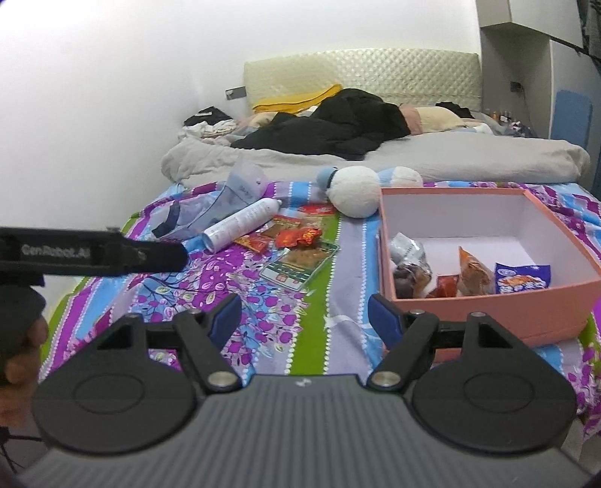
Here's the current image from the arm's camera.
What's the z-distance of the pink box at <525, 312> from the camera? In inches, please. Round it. I'd estimate 10 inches.
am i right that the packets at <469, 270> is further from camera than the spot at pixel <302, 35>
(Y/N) N
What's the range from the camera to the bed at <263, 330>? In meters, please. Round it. Somewhere near 0.39 meters.
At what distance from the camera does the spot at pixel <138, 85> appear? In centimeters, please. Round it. I'd estimate 135 centimeters.
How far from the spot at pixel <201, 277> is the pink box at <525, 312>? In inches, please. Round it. Just about 21 inches.
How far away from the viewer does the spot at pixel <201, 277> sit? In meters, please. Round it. That's 0.51 meters.
